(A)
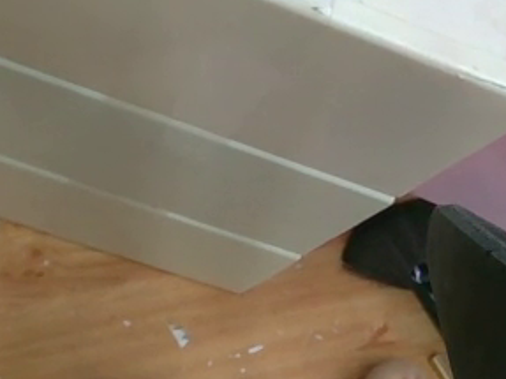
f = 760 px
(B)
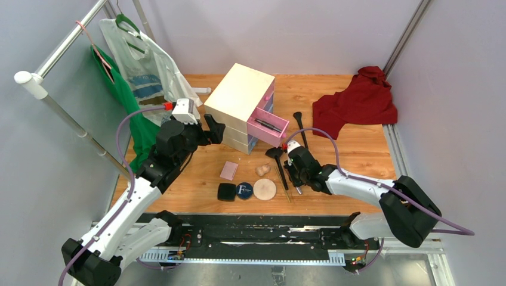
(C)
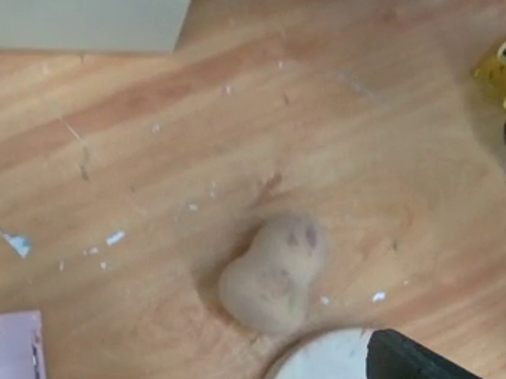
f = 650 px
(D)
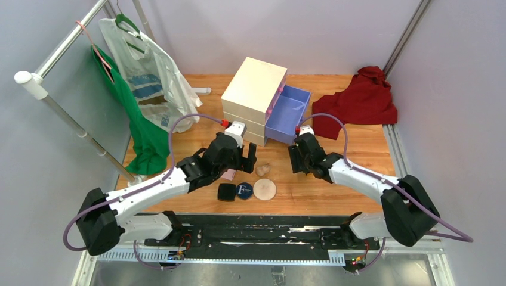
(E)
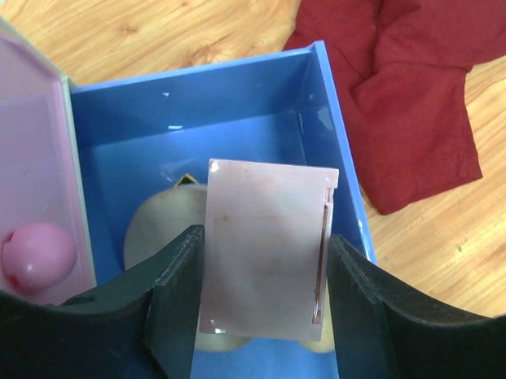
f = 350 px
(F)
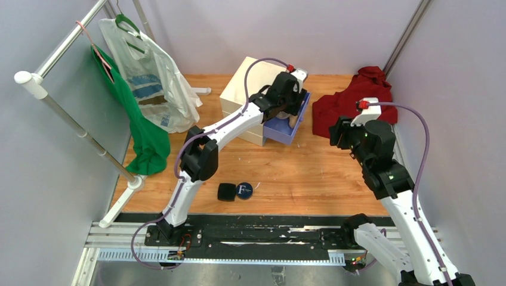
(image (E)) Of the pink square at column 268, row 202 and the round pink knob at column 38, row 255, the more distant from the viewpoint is the pink square.
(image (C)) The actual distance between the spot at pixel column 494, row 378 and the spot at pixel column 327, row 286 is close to 9.3 centimetres.
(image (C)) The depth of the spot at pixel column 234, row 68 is 31.7 centimetres.
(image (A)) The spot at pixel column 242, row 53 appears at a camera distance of 21.1 centimetres.
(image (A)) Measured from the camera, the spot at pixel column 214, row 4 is 19.4 centimetres away.
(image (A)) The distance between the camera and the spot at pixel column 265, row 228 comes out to 32.2 centimetres.
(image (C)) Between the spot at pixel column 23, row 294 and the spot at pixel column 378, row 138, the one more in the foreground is the spot at pixel column 23, row 294.
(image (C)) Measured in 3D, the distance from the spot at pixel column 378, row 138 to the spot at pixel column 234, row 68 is 7.7 centimetres.
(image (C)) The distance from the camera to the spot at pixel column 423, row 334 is 31.1 centimetres.
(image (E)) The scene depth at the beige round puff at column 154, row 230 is 18.2 centimetres.
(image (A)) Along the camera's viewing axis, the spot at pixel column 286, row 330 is 42.2 centimetres out.
